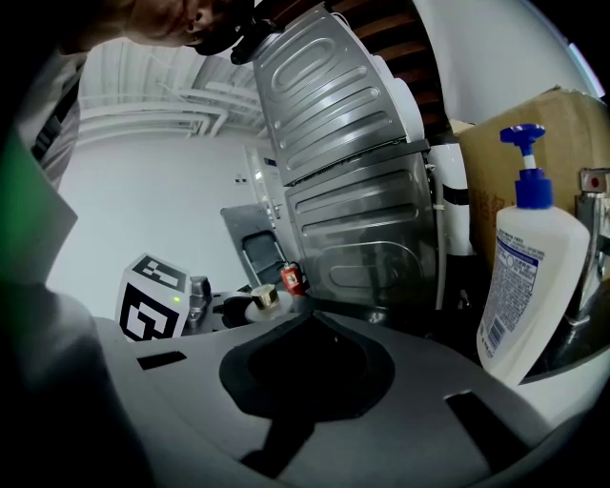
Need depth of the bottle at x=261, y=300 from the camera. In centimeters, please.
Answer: 14.8 centimeters, roughly.
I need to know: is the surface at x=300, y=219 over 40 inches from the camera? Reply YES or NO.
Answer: NO
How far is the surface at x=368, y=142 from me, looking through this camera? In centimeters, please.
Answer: It's about 33.9 centimeters away.
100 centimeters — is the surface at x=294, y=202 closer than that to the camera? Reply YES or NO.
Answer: YES
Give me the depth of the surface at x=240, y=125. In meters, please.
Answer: About 1.755 meters.
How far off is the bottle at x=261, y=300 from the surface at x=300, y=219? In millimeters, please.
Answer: My estimate is 440 millimeters.
